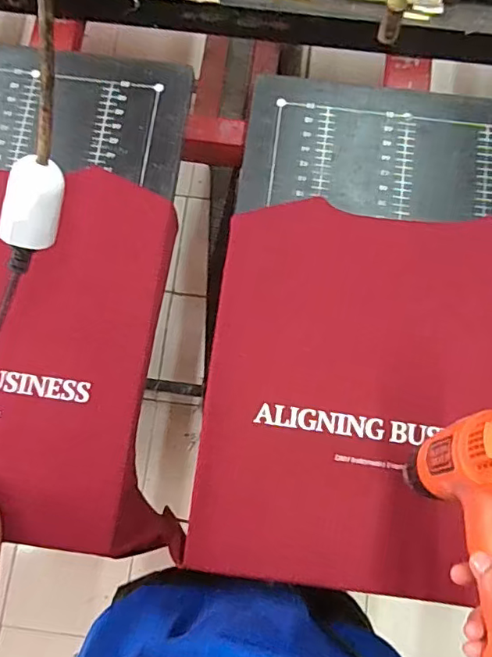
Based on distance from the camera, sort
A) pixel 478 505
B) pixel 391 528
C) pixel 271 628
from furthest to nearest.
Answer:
pixel 391 528
pixel 271 628
pixel 478 505

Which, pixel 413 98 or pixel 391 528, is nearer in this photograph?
pixel 391 528

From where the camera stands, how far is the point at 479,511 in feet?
1.25

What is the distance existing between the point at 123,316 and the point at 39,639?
3.809 ft

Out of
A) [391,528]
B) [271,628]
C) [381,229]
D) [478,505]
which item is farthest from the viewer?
[381,229]

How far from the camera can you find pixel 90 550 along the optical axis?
546 mm

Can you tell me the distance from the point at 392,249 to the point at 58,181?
1.283 feet

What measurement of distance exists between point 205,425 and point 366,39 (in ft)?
1.82

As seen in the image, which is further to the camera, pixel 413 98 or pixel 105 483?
pixel 413 98

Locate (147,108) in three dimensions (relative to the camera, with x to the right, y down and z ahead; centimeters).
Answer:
(-12.4, -27.8, 67.8)

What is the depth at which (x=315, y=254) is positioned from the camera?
627 mm

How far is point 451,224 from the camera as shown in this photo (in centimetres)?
62.6

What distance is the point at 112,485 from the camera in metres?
0.56

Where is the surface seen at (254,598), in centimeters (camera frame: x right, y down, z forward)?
(1.0, 29.4, 55.7)

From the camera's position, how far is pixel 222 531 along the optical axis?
1.842ft

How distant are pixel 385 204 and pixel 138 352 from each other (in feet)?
1.13

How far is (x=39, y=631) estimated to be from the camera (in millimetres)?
1341

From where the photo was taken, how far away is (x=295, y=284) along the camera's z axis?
61.6 centimetres

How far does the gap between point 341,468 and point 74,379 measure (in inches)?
12.48

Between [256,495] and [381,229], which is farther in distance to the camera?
[381,229]

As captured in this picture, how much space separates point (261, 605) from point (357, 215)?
45.4 centimetres

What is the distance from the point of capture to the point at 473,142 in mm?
661

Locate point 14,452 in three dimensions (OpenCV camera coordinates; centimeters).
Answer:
(-26.0, 14.1, 58.7)
